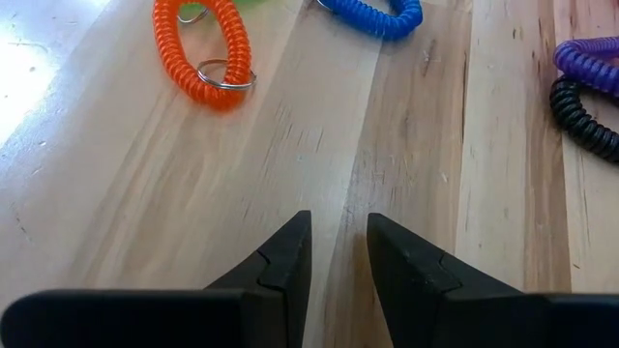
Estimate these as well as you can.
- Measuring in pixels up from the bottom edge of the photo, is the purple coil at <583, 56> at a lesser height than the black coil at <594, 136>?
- No
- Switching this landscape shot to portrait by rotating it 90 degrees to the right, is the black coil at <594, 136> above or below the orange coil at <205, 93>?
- Below
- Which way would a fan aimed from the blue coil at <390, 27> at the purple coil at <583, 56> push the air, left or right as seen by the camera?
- Right
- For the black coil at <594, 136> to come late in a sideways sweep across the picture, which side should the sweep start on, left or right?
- Left
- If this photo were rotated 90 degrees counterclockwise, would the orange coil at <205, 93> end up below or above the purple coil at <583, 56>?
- Below
